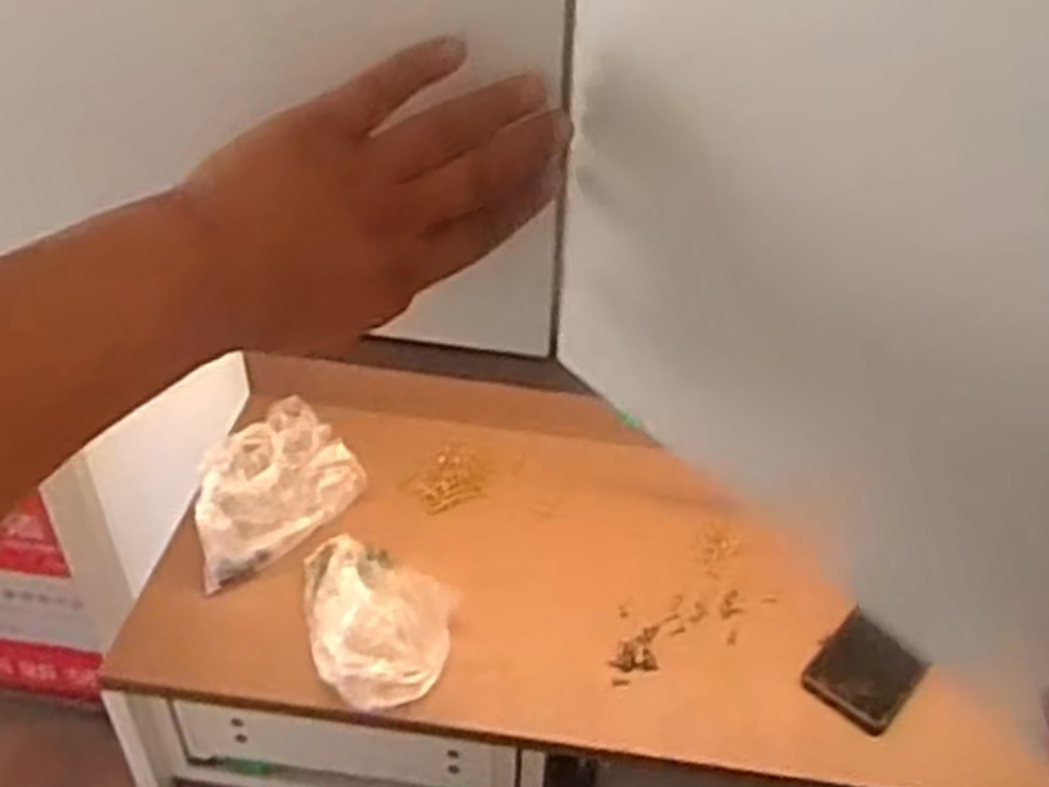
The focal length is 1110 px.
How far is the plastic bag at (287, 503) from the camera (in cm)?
99.8
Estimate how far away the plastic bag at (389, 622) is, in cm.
90.9
